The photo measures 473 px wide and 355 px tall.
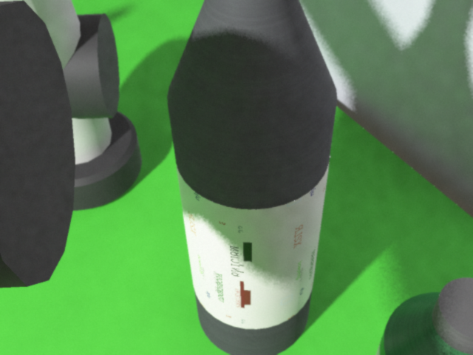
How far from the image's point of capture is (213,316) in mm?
347

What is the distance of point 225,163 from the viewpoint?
24.0 cm

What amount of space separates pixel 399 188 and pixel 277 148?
259 mm

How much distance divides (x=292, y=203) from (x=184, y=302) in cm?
16.7

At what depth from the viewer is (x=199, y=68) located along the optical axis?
0.750ft

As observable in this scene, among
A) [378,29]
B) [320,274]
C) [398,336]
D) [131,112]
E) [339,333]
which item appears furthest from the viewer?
[131,112]

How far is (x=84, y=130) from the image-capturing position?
425 mm

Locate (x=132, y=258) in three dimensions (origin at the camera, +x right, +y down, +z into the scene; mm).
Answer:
(-76, 60, 425)

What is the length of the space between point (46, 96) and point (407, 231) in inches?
13.21

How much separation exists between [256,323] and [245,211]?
0.102m

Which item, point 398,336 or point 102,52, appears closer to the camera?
point 398,336

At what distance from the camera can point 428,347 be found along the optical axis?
0.256 metres

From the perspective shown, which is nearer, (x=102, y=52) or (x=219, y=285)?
(x=219, y=285)

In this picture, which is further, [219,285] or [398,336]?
[219,285]

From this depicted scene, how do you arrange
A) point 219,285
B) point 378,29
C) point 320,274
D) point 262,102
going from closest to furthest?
1. point 262,102
2. point 219,285
3. point 320,274
4. point 378,29

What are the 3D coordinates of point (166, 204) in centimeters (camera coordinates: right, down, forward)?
(-5.6, 2.1, 45.9)

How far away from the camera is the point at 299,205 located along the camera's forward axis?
0.267 meters

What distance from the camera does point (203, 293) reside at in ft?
1.104

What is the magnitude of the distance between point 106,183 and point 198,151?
8.49 inches

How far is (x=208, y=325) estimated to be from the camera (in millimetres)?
365

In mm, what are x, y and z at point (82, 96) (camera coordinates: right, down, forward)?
(-103, -54, 384)

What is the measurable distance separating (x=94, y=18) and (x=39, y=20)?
0.798 feet

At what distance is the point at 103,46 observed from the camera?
1.295 feet
